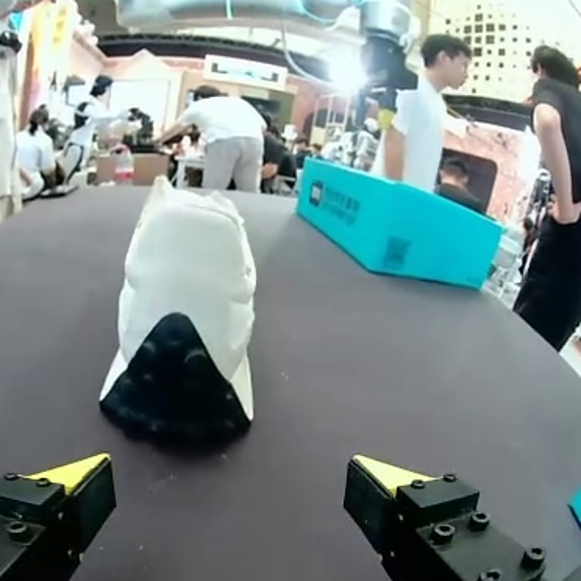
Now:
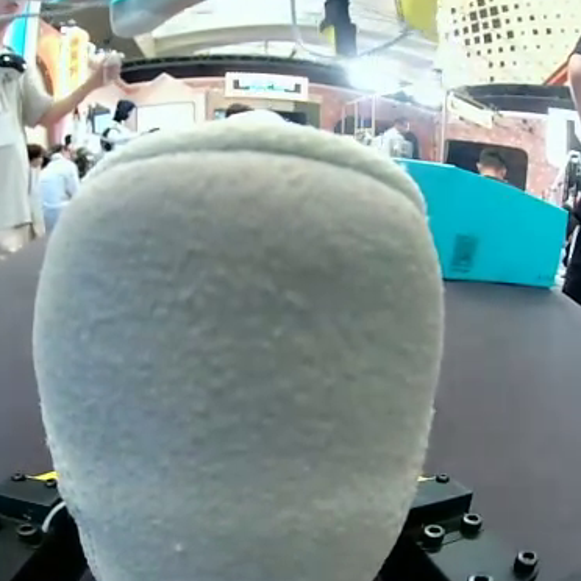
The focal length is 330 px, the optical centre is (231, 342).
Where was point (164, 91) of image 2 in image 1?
[142, 67]
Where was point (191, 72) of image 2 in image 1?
[171, 51]
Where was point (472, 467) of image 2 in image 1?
[372, 397]
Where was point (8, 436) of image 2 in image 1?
[46, 365]
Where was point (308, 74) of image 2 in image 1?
[288, 64]
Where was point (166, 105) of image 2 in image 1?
[142, 81]
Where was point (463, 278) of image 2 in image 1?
[394, 273]
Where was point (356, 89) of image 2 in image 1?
[334, 83]
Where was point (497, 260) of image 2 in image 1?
[428, 261]
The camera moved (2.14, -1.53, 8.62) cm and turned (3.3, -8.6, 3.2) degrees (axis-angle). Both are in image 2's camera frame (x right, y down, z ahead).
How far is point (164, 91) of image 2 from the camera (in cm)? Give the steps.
Same point in image 1: (142, 67)
Lens distortion: too large to triangulate
Depth ≈ 461.0 cm
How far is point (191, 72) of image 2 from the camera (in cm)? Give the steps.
Same point in image 1: (171, 51)
Lens distortion: too large to triangulate
Depth ≈ 457.3 cm
